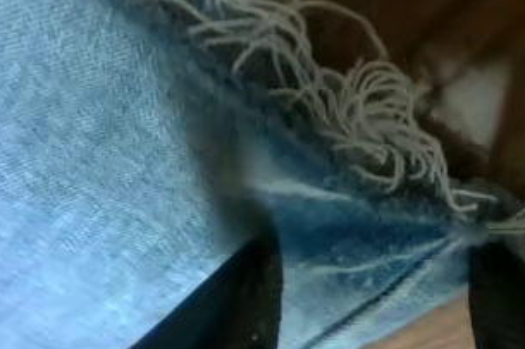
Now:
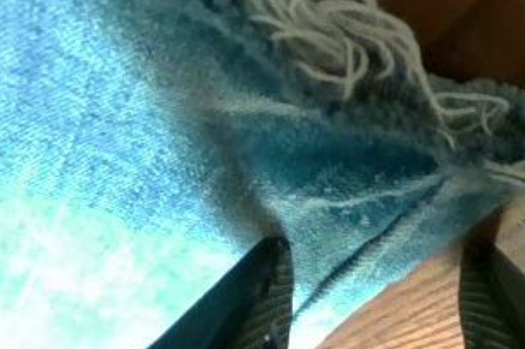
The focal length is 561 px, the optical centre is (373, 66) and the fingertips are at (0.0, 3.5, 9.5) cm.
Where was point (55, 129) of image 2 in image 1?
[103, 188]
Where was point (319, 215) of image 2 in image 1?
[323, 281]
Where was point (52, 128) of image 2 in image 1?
[101, 186]
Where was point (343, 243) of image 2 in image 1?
[341, 304]
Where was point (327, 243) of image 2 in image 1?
[325, 305]
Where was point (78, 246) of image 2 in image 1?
[82, 290]
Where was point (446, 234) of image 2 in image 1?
[439, 294]
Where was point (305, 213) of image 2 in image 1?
[309, 280]
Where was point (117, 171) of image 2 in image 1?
[148, 229]
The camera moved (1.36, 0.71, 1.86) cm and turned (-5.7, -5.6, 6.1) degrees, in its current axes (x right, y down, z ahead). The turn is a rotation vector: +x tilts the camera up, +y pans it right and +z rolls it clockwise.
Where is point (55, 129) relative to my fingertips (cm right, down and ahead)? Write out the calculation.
In image 1: (103, 188)
Lens distortion: small
Without the rotation = (103, 188) rotated by (5.7, 5.6, -6.1) degrees = (182, 150)
Disparity in x = 182 - 55 = 127 px
Pixels from centre = 182 - 373 = -191 px
Depth = (focal length * move right - pixels from centre * move ahead) / disparity = (561 * 1.36 - (-191) * 1.86) / 127 = (762.96 - (-355.26)) / 127 = 1118.22 / 127 = 8.8 cm
Right of the camera = (x - centre x) * depth / focal length = (55 - 373) * 8.8 / 561 = -5.0 cm
Down from the camera = (y - centre y) * depth / focal length = (129 - 66) * 8.8 / 561 = 1.0 cm
Offset = (right, down, depth) - fingertips = (-5.0, 1.0, 8.8) - (0.0, 3.5, 9.5) = (-5.0, -2.5, -0.7) cm
Is that point where the fingertips would close? no
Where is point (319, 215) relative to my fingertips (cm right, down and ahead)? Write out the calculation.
In image 1: (323, 281)
Lens distortion: small
Without the rotation = (323, 281) rotated by (5.7, 5.6, -6.1) degrees = (398, 220)
Disparity in x = 398 - 319 = 79 px
Pixels from centre = 398 - 373 = 25 px
Depth = (focal length * move right - pixels from centre * move ahead) / disparity = (561 * 1.36 - 25 * 1.86) / 79 = (762.96 - 46.5) / 79 = 716.46 / 79 = 9.1 cm
Right of the camera = (x - centre x) * depth / focal length = (319 - 373) * 9.1 / 561 = -0.9 cm
Down from the camera = (y - centre y) * depth / focal length = (215 - 66) * 9.1 / 561 = 2.4 cm
Offset = (right, down, depth) - fingertips = (-0.9, 2.4, 9.1) - (0.0, 3.5, 9.5) = (-0.9, -1.1, -0.4) cm
Is that point where the fingertips would close? maybe
